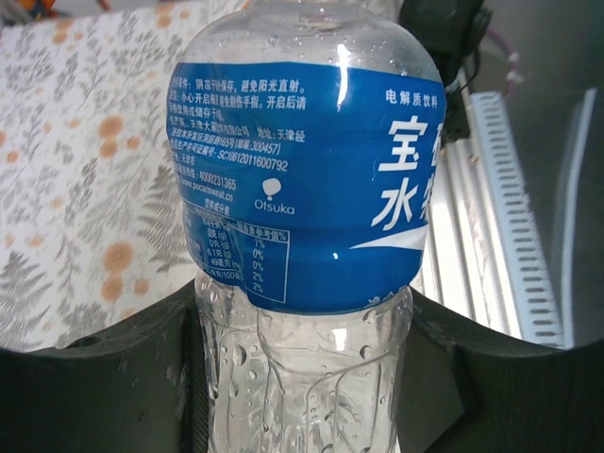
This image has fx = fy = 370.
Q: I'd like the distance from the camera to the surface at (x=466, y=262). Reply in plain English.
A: 40.3 centimeters, roughly.
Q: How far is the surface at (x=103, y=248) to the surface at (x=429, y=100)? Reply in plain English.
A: 49.9 centimeters
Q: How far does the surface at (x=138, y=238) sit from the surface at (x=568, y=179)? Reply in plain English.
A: Somewhere around 52.6 centimeters.
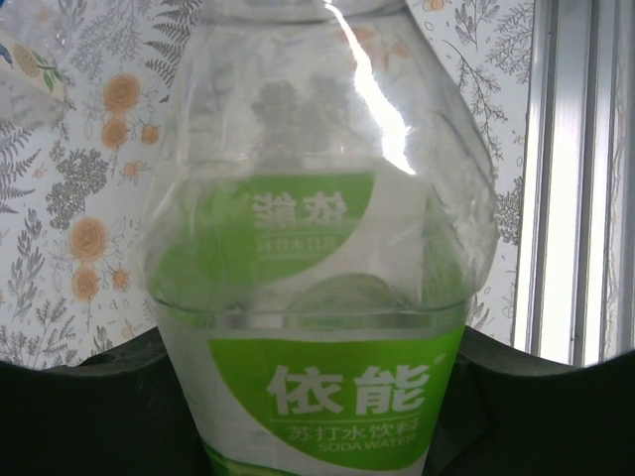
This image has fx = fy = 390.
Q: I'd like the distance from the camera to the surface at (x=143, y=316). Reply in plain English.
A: 34.7 centimeters, roughly.
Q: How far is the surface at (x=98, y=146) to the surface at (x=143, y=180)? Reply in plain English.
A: 6.4 centimeters
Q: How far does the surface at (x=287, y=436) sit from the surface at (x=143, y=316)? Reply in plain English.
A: Somewhere around 31.3 centimeters.
